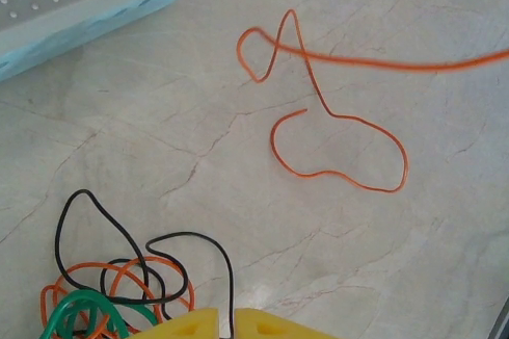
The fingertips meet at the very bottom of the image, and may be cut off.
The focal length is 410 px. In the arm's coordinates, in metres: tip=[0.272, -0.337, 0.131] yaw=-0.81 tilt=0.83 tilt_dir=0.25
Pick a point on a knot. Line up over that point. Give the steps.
Knot: at (106, 310)
Where the gripper would land: (118, 304)
Gap right in the image ≈ -0.008 m
Gap up in the image ≈ -0.001 m
Image right, in the arm's axes = (cos(yaw), sin(yaw)) = (cos(-0.81), sin(-0.81)) = (0.689, -0.724)
Image up, in the arm's axes = (-sin(yaw), cos(yaw)) = (0.724, 0.689)
Move = gap right * image right + gap up * image up = -0.008 * (0.689, -0.724) + (-0.001) * (0.724, 0.689) = (-0.006, 0.005) m
Target = tip + move = (0.272, -0.337) + (-0.006, 0.005) = (0.266, -0.332) m
Length of the move = sqrt((-0.006)^2 + 0.005^2) = 0.008 m
Lined up before the move (within 0.02 m)? 0.008 < 0.02, so yes
